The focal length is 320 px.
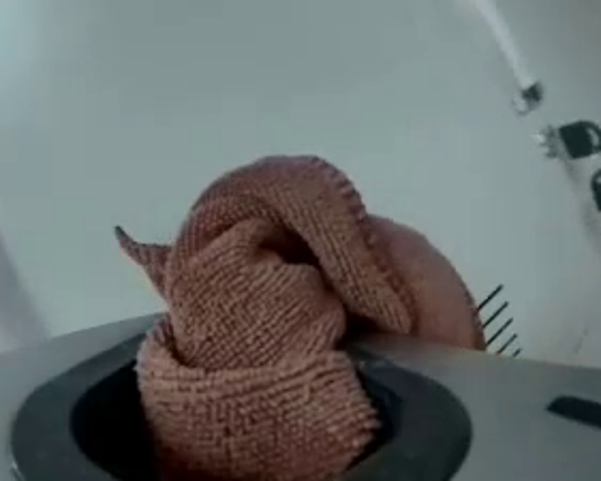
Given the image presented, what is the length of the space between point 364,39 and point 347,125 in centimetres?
4.4

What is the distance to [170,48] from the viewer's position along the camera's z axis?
0.103 m

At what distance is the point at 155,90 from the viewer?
10.3 centimetres

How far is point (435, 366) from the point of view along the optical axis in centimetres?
8.4

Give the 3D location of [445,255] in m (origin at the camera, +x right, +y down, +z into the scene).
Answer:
(0.067, 0.008, 0.152)

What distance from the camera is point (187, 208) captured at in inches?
4.39

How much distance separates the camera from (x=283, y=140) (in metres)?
0.121

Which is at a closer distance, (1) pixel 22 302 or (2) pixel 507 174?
(1) pixel 22 302

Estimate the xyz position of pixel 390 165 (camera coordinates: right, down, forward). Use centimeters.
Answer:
(3.9, -3.1, 13.8)

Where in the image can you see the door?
(180, 22)

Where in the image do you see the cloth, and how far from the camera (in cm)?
[253,302], 7.4 cm

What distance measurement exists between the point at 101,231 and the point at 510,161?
200mm

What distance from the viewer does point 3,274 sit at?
90 millimetres

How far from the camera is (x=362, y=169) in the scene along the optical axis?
134 mm

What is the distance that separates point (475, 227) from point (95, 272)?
0.168 metres

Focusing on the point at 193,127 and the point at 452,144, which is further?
the point at 452,144

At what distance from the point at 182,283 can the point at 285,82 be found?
90 millimetres

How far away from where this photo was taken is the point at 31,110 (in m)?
0.087

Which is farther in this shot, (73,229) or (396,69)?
(396,69)
